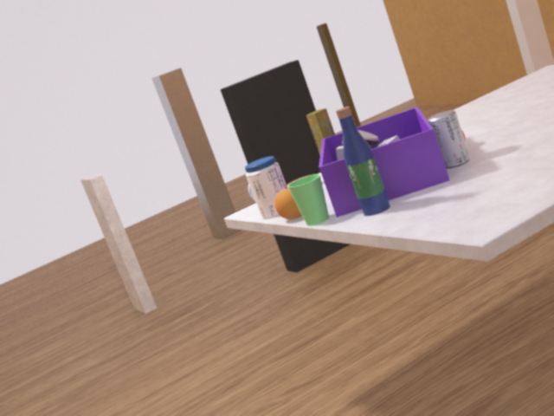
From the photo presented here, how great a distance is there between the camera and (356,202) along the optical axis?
5.879ft

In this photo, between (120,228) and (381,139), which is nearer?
(381,139)

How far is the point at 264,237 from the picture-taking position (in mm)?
4545

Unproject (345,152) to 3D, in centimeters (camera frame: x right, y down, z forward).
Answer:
(14.4, -11.7, 169.7)

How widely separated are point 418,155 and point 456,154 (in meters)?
0.138

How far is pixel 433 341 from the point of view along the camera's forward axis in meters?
2.517

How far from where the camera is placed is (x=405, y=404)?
86.98 inches

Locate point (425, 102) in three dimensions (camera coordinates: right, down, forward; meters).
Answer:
(1.273, -0.902, 6.949)

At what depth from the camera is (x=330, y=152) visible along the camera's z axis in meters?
2.146

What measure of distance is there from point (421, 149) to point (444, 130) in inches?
4.64

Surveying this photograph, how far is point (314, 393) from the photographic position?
2468mm

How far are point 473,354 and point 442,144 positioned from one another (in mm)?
779

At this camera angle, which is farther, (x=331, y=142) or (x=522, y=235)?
(x=331, y=142)

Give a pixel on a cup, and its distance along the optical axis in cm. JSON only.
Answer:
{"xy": [310, 198], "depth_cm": 178.6}

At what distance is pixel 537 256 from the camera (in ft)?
9.428

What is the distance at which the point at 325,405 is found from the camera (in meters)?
2.367

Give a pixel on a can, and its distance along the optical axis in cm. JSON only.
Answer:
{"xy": [450, 139], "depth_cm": 184.0}

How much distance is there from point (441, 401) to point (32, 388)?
1974mm

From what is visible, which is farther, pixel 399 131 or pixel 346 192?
pixel 399 131
